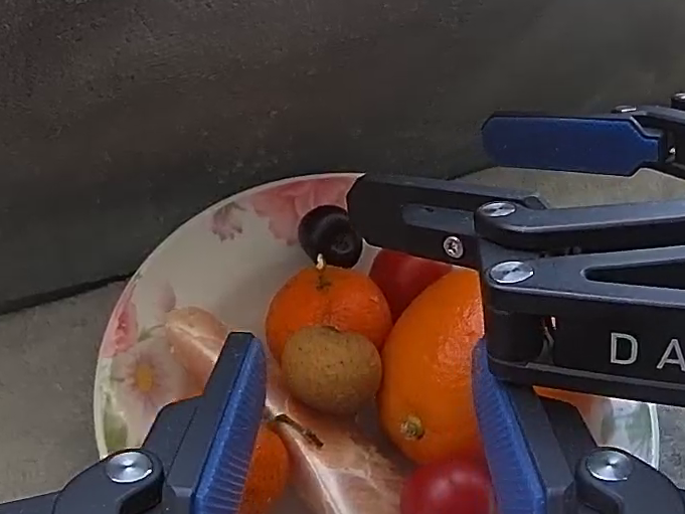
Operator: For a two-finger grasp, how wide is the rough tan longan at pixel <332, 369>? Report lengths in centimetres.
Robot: The rough tan longan at pixel <332, 369>: about 2.8 cm.
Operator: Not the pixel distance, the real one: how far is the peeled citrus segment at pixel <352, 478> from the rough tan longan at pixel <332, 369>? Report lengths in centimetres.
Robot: Best guess: 3.0 cm.
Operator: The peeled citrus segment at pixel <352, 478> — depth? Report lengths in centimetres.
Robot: It's roughly 14.8 cm from the lens.
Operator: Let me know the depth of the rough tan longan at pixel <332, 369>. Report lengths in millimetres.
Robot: It's 161 mm away.
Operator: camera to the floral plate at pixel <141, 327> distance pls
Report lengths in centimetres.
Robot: 17.9 cm.
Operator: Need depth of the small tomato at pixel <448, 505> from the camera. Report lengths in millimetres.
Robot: Roughly 136 mm.
